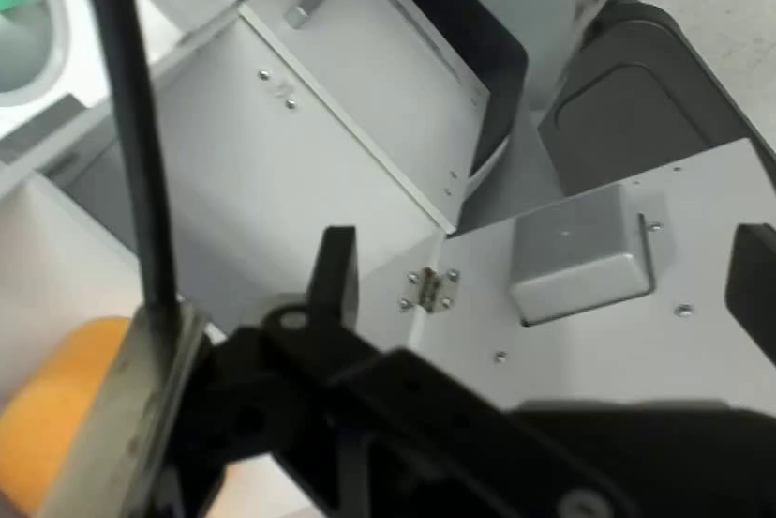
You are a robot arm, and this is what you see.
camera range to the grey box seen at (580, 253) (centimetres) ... 41.6
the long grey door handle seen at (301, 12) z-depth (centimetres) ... 54.0
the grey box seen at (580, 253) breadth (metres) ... 0.086
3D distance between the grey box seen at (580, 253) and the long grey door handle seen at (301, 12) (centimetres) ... 28.7
